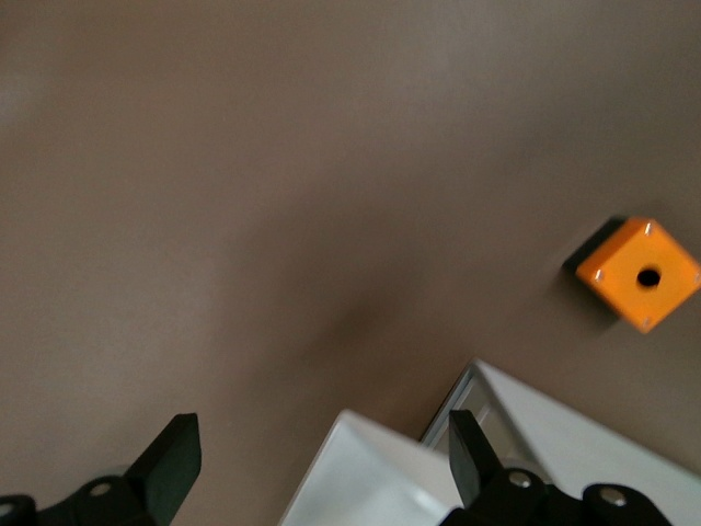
Query: Estimate how far the orange box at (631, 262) sits to the left or right of the gripper tips. In cm, please. No need to be exact.
Result: Right by 27 cm.
Query: How much further along its pointing direction must the tool tip go to reach the level of the orange box, in cm? No need to be exact.
Result: Approximately 22 cm.
Query: If I want the jaws centered on the orange box vertically in the wrist view, how far up or down do I go, in cm? No need to be exact.
Result: Up by 4 cm.
